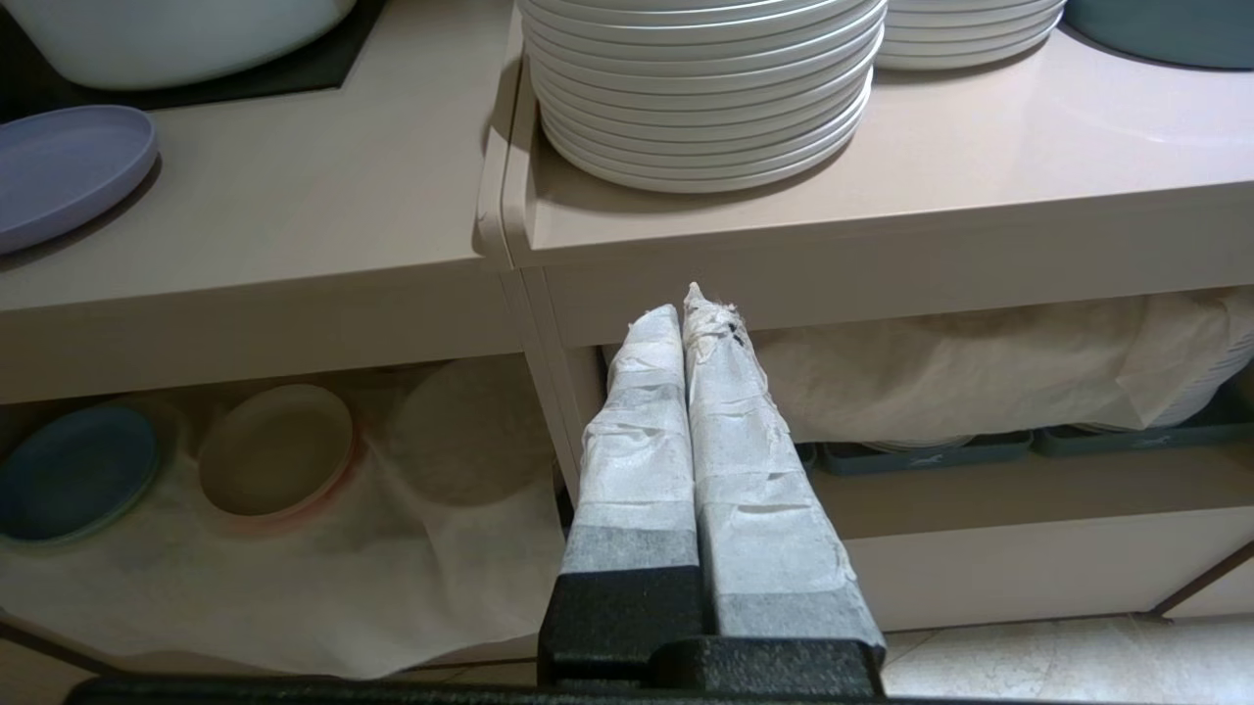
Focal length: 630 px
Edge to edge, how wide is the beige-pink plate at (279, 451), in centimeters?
about 19.1 cm

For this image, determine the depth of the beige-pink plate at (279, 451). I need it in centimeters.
about 81.4 cm

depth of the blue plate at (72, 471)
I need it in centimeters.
about 80.9 cm

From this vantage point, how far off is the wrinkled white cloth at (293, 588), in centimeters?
about 74.0 cm

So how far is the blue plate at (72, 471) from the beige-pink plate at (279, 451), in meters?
about 0.272 m

